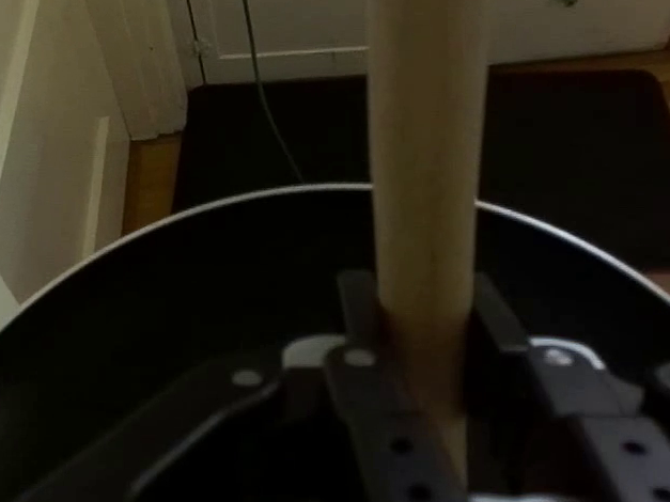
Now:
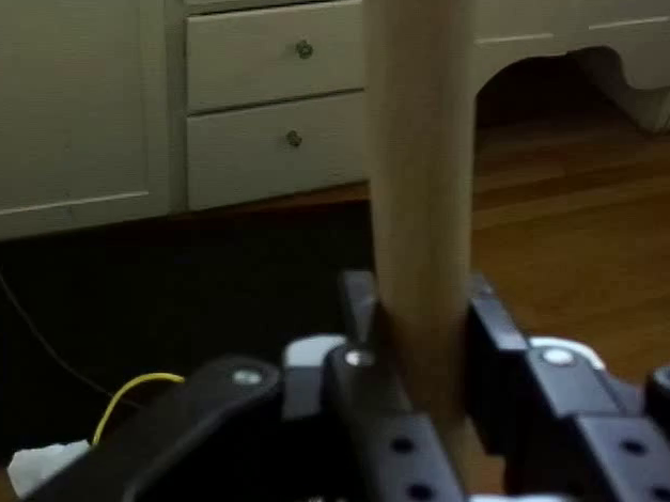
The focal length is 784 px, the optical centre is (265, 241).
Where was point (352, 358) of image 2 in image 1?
on the gripper
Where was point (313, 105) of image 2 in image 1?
out of view
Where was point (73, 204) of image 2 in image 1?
[336, 51]
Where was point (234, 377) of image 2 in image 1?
on the gripper
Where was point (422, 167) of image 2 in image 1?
moved
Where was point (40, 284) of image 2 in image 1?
[299, 124]
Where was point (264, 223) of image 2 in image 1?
[524, 86]
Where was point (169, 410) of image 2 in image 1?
on the gripper
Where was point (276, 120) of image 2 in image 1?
out of view
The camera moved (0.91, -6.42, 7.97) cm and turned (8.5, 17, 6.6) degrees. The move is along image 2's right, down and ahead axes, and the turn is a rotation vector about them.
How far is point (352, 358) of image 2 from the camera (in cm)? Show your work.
Same point in image 1: it moves with the camera, so can't triangulate
Depth by eye ~ 12.7 cm
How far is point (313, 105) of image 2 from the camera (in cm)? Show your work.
Same point in image 1: out of view, so can't triangulate
Depth by eye ~ 159.9 cm
